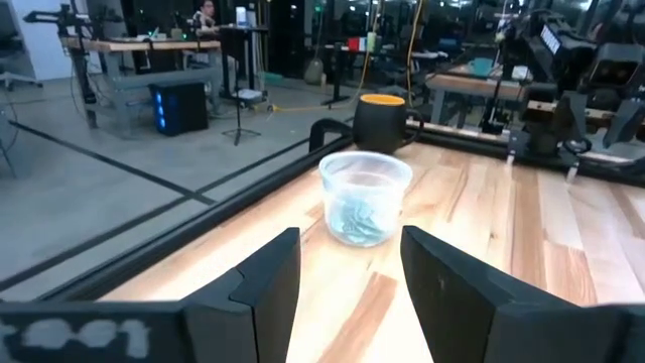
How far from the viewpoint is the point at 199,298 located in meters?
0.061

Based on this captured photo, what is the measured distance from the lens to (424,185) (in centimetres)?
54.6

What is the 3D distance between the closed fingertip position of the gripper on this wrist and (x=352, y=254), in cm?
26.4

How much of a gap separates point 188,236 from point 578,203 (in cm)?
57.7

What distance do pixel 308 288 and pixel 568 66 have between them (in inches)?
22.34

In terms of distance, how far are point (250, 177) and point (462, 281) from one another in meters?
2.617

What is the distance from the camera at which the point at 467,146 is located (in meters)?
0.711

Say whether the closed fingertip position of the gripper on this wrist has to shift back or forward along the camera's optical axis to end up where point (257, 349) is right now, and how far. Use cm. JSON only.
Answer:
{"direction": "back", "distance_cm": 5.2}

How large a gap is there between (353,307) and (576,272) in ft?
0.859

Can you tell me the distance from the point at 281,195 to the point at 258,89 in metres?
5.357

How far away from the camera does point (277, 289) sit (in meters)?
0.071

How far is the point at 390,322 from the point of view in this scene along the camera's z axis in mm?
285

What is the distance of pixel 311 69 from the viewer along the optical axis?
5846 millimetres

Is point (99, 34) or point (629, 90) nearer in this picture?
point (629, 90)

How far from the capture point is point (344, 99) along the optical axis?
209.69 inches

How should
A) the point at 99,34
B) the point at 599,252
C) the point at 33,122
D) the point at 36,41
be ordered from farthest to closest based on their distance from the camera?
1. the point at 36,41
2. the point at 33,122
3. the point at 99,34
4. the point at 599,252

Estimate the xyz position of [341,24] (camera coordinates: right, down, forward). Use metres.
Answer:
(0.255, -2.550, 5.149)

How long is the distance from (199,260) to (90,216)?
2.100m

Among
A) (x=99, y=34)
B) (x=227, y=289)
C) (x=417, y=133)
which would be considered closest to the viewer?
(x=227, y=289)

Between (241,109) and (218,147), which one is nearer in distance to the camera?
(218,147)

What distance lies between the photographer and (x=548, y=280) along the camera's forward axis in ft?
1.130

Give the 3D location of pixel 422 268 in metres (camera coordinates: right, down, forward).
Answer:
(0.026, 0.022, 0.087)

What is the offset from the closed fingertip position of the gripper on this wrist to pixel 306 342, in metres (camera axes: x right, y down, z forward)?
(-0.025, 0.108, 0.153)

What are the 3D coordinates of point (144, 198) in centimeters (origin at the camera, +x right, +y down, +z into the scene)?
(-123.5, 8.6, 221.9)

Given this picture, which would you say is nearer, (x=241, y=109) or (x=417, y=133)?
(x=417, y=133)

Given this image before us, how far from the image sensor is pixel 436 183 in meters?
0.557

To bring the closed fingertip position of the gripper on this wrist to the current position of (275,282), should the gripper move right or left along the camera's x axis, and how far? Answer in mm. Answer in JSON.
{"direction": "left", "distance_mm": 21}
